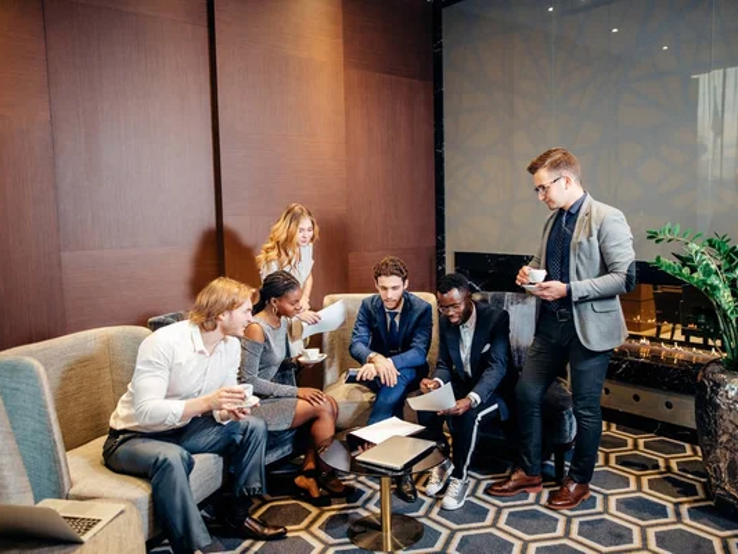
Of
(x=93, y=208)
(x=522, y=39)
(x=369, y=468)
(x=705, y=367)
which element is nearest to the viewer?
(x=369, y=468)

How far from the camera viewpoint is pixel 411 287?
17.3 ft

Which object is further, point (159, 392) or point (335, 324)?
point (335, 324)

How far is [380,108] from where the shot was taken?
4929 millimetres

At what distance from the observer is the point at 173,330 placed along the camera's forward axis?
2.67 m

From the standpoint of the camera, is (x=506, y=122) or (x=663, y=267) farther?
(x=506, y=122)

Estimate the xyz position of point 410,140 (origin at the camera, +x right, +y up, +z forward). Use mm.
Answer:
(326, 1068, 5165)

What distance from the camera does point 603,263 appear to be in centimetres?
300

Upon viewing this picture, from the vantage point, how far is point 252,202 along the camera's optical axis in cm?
422

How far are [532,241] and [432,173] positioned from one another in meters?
1.03

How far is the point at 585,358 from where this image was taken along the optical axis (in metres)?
2.97

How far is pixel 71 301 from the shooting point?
3.59 m

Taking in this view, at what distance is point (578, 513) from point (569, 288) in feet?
3.40

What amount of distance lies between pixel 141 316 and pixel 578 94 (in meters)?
3.20

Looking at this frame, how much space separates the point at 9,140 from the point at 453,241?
128 inches

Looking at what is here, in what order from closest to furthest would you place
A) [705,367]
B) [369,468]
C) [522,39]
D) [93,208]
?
[369,468] < [705,367] < [93,208] < [522,39]

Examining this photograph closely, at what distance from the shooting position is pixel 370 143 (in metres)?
4.90

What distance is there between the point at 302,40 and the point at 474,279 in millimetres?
2220

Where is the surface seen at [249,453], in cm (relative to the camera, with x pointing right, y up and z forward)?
(-50, -74, 280)

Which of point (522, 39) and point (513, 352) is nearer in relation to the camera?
point (513, 352)

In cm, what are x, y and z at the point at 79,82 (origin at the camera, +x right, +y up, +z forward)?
(-153, 103, 354)

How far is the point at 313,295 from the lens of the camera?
460 centimetres

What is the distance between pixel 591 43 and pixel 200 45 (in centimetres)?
257
